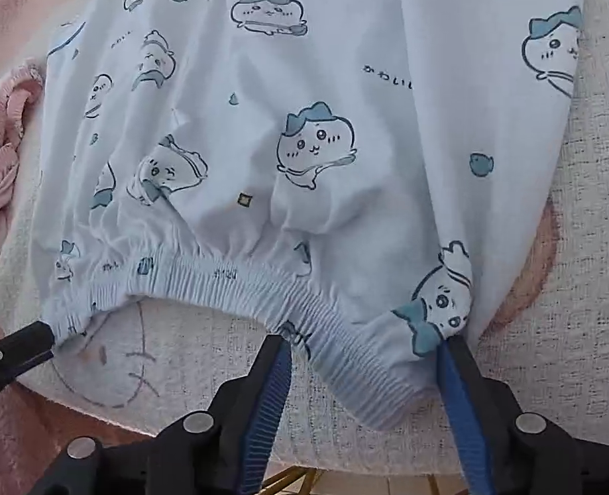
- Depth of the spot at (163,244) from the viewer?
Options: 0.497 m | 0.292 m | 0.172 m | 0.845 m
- 0.172 m
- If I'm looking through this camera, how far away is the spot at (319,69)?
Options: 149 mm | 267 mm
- 149 mm
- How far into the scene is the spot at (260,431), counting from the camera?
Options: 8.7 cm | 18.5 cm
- 8.7 cm
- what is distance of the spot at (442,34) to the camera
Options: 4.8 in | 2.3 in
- 4.8 in
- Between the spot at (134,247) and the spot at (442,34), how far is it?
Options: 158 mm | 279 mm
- 158 mm
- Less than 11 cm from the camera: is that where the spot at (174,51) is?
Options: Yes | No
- No
